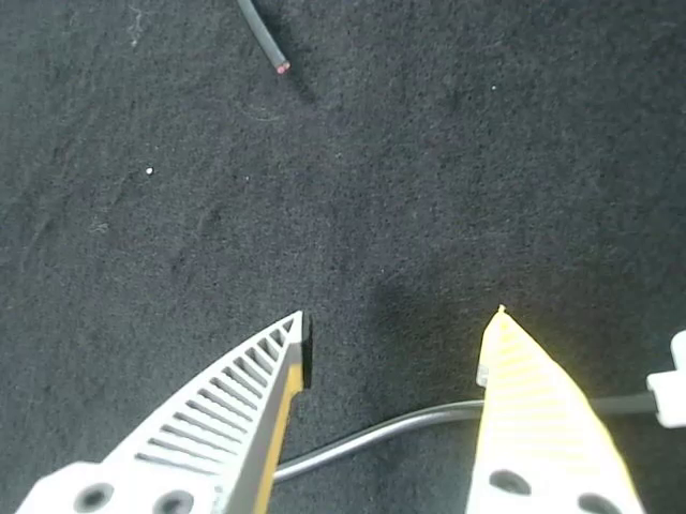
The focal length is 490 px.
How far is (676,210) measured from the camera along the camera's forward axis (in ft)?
0.399

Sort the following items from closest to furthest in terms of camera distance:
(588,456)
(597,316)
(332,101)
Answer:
(588,456)
(597,316)
(332,101)

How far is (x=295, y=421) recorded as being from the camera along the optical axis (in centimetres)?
14.9

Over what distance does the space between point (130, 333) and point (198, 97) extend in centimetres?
8.2

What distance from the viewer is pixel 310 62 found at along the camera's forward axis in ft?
0.492

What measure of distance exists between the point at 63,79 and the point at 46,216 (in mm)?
50

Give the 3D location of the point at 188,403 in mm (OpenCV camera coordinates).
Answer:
(-28, 30, 95)

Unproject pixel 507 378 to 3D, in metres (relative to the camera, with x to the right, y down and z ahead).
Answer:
(0.037, 0.027, 0.102)

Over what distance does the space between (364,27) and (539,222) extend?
0.076m

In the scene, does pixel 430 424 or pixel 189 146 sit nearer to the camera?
pixel 430 424

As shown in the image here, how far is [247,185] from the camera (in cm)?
15.5

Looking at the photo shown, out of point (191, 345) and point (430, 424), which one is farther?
point (191, 345)

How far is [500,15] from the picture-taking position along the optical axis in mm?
135

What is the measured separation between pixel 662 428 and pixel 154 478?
0.119m

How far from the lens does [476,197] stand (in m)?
0.135

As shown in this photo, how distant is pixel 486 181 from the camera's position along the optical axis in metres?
0.135

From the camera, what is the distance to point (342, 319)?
145 millimetres

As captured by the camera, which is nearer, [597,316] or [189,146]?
[597,316]

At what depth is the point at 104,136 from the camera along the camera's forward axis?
0.560ft

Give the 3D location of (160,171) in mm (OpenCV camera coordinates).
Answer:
(-57, -26, 164)

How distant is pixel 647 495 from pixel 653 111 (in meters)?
0.096

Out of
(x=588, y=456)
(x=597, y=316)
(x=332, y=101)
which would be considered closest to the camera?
(x=588, y=456)

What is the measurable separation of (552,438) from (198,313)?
0.110 meters
